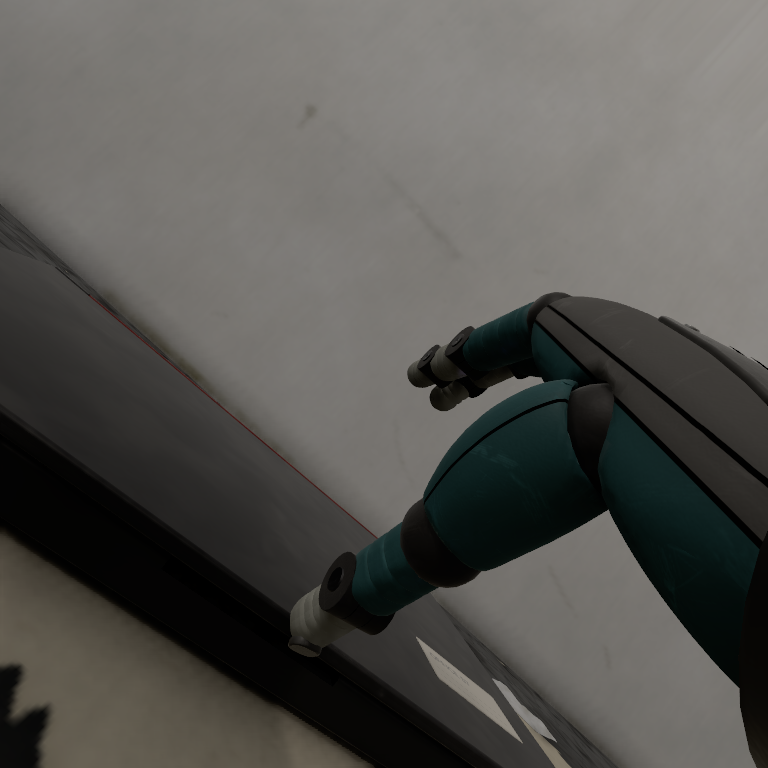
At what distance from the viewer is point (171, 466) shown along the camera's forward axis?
17.2cm

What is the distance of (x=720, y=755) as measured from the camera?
584 mm

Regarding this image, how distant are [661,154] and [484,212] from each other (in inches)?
10.88

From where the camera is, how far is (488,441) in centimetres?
8.0

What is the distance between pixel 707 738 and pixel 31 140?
3.725 ft

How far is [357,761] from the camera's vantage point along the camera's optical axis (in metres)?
0.158

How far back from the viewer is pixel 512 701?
0.406 metres

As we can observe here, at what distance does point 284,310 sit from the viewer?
575mm

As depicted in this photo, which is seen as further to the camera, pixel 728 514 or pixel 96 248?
pixel 96 248

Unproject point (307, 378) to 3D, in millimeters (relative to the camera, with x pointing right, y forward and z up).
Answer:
(-96, 571, 7)

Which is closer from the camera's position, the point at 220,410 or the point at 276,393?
the point at 220,410

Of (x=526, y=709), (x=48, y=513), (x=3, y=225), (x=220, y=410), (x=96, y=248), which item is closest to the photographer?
(x=48, y=513)

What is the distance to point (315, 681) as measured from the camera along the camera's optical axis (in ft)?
0.493

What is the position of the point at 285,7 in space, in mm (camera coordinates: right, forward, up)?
(-131, 607, 502)

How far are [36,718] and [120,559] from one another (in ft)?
0.145

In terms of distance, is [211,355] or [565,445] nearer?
[565,445]

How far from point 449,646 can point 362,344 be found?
1.235 feet

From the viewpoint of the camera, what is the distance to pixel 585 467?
0.073 m

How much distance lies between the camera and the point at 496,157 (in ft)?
2.033

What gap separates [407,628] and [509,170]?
23.17 inches

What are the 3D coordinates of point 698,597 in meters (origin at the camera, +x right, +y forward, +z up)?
(0.036, 0.053, -0.025)

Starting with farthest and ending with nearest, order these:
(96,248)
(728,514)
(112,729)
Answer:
(96,248), (112,729), (728,514)

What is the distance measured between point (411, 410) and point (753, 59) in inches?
28.68
